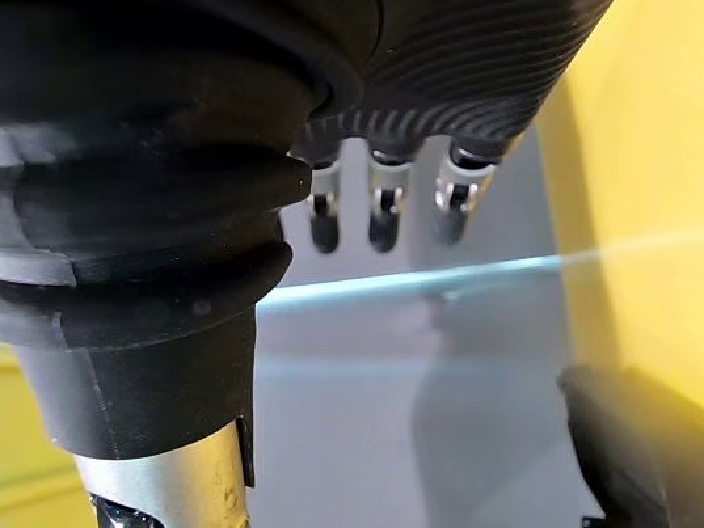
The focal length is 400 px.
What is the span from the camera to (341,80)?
72 mm

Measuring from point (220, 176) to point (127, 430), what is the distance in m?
0.06

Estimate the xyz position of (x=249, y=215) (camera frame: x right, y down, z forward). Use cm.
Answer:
(-1.8, -0.8, 6.9)

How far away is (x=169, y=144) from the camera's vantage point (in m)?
0.06

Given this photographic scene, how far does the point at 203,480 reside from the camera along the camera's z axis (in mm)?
90

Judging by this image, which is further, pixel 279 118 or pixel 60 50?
pixel 279 118

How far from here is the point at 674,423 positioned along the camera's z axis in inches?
7.62

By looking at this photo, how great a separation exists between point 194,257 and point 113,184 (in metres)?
0.02

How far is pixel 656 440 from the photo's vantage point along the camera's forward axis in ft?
0.50

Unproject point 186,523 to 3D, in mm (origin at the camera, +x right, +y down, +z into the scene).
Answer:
(-37, 59, 84)

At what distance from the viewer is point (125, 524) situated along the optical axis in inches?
3.17

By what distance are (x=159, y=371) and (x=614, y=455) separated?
0.19 metres

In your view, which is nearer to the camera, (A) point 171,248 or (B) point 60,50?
(B) point 60,50

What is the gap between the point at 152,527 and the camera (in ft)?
0.27

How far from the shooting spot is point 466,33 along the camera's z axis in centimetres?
7.2

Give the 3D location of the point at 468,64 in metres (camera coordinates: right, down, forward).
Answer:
(0.022, -0.038, 0.080)

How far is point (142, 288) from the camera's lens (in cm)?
6.8

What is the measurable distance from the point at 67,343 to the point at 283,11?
0.06 meters

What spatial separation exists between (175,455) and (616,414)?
0.634ft

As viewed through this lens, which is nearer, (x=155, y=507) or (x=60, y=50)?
(x=60, y=50)
